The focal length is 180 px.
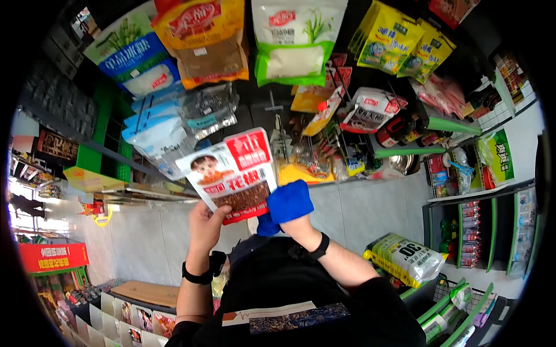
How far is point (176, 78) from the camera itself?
0.949 ft

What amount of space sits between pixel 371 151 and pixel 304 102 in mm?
390

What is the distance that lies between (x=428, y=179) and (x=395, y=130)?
136.7 cm

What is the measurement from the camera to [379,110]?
0.484 m

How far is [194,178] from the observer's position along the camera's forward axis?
0.256 meters

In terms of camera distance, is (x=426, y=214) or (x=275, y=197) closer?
(x=275, y=197)

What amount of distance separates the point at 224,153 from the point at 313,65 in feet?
0.756

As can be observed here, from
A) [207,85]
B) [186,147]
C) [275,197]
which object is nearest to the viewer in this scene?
[275,197]

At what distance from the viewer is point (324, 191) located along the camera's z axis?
1389 mm

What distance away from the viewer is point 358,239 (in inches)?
51.69

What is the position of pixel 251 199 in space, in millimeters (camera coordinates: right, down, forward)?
(-46, 45, 309)

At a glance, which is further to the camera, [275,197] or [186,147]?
[186,147]

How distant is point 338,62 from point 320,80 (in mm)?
216

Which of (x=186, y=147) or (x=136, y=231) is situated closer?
(x=186, y=147)

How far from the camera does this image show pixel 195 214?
0.929 ft

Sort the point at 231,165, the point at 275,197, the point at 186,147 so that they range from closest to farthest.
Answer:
the point at 231,165
the point at 275,197
the point at 186,147

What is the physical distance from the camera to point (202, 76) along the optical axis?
0.304m

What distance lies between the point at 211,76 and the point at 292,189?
28.2 centimetres

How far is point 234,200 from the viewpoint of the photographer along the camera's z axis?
0.299 metres

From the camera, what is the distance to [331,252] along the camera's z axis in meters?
0.340

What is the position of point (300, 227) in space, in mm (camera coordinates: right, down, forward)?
(45, 106, 338)

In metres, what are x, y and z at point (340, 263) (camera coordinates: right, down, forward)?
(0.135, 0.195, 0.332)

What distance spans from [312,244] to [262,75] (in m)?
0.348
